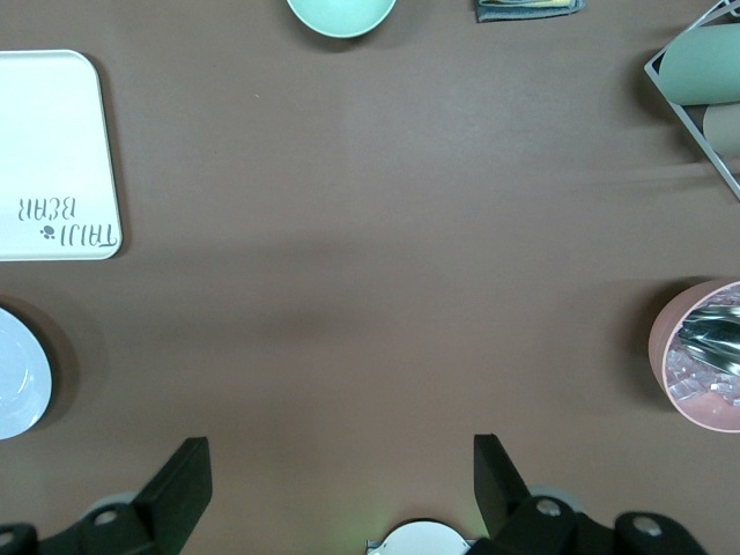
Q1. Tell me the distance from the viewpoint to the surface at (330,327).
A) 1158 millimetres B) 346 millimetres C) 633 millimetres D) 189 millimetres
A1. C

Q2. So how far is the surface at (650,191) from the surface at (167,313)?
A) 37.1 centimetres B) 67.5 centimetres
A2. B

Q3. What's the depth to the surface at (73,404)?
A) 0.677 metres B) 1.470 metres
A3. A

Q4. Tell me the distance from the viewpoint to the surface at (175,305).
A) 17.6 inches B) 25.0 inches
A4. B

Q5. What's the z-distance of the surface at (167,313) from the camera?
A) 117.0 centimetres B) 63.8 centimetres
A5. B

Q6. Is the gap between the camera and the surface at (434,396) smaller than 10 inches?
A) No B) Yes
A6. A

